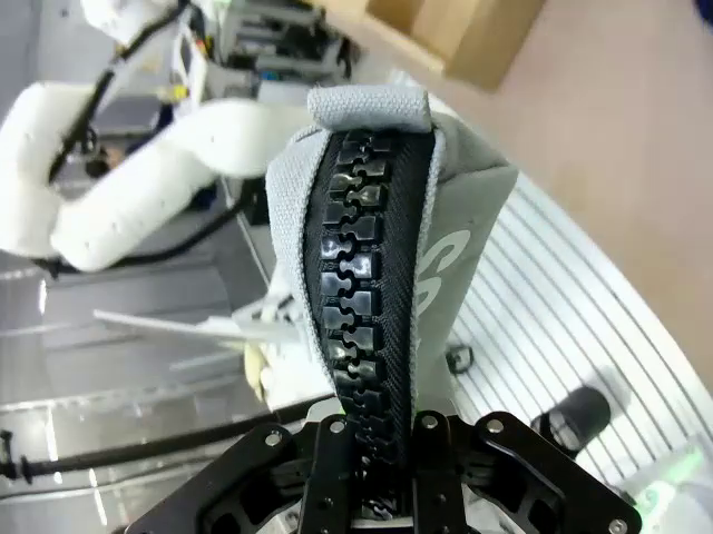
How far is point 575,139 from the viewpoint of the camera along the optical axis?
13.40 inches

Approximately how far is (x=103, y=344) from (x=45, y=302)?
24.29 inches

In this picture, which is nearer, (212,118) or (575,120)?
(575,120)

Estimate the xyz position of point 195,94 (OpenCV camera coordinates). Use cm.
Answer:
(-85.0, -96.2, 188.9)

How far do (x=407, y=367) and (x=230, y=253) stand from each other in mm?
3660

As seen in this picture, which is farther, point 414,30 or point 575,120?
point 414,30

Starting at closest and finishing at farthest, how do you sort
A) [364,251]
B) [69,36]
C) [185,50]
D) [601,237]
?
1. [364,251]
2. [601,237]
3. [185,50]
4. [69,36]

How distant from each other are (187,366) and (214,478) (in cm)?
313.9

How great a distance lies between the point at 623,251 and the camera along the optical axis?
0.317m

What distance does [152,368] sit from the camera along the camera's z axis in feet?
9.048

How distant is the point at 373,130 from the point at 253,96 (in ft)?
7.423

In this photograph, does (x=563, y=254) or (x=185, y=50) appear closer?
(x=563, y=254)

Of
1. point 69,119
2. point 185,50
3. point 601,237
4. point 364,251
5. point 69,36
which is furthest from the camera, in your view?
point 69,36

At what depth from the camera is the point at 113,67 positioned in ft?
1.680

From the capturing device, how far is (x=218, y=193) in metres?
2.688

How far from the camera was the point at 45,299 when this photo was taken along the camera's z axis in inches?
99.73

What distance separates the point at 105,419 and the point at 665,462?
10.203ft

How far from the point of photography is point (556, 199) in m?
0.370

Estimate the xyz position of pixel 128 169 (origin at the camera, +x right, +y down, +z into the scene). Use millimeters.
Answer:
(-319, -149, 496)

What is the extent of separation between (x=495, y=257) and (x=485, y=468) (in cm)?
54.5

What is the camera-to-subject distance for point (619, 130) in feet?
0.983

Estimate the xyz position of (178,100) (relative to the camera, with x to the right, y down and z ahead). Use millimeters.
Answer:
(-1020, -1007, 2036)

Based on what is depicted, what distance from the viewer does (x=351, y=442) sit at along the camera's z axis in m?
0.105
